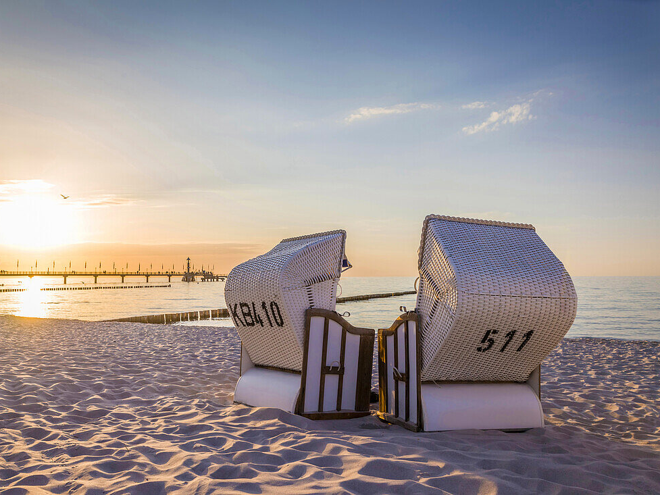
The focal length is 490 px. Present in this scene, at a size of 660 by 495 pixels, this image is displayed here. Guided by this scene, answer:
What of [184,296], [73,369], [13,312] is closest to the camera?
[73,369]

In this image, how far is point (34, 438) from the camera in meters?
3.67

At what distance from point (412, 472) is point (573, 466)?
1.04 metres

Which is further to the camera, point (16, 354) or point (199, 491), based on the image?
point (16, 354)

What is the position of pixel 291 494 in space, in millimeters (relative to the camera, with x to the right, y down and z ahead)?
(-200, 1283, 2544)

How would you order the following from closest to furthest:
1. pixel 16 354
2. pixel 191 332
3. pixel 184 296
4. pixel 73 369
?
pixel 73 369, pixel 16 354, pixel 191 332, pixel 184 296

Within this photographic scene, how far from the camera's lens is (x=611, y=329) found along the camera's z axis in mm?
20731

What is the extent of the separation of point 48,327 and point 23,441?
11969 mm

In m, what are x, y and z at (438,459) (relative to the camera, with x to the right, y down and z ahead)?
(0.68, 1.33, 3.09)

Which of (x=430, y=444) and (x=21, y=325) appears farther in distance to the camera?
(x=21, y=325)

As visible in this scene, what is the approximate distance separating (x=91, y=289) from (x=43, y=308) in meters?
43.7

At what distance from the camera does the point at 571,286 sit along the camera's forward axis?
12.5ft

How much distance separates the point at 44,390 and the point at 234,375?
2334mm

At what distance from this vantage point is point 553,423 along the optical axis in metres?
4.48

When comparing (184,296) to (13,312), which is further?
(184,296)

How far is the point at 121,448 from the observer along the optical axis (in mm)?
3342

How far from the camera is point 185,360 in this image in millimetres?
7940

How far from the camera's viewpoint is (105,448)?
3.35 metres

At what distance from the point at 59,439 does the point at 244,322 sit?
74.1 inches

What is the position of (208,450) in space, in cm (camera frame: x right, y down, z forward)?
(-82, 138, 332)

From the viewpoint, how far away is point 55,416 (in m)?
4.31

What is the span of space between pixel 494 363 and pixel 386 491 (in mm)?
1762

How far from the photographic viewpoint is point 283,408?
4425 millimetres
